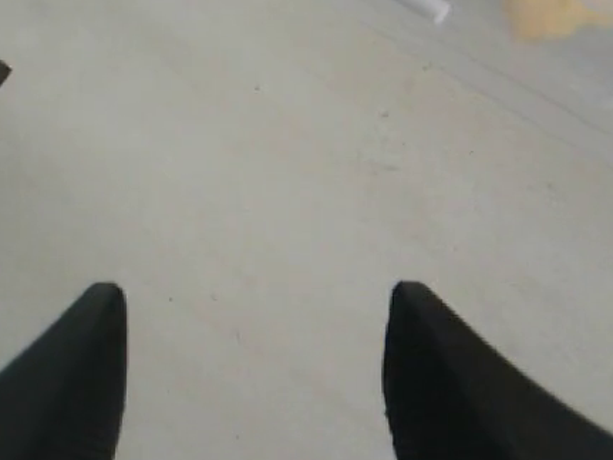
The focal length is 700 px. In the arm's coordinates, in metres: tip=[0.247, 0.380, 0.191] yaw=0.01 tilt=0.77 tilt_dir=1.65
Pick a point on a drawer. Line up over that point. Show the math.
Drawer: at (551, 74)
Where the gripper would land: (279, 405)
Offset right in the picture ≈ 0.143 m
Offset up in the picture ≈ 0.166 m
Picture right, in the arm's axes = (cos(yaw), sin(yaw)) = (cos(0.01), sin(0.01)) = (1.000, 0.010)
Picture up, in the arm's axes = (-sin(yaw), cos(yaw)) = (-0.010, 1.000)
Move = offset right × picture right + offset up × picture up = 0.143 × (1.000, 0.010) + 0.166 × (-0.010, 1.000) = (0.141, 0.167) m
Target = tip + move = (0.247, 0.380) + (0.141, 0.167) = (0.388, 0.547) m
Length of the move = √(0.141² + 0.167²) = 0.219 m
Lined up already (within 0.02 m)? 0.219 ≥ 0.02, so no
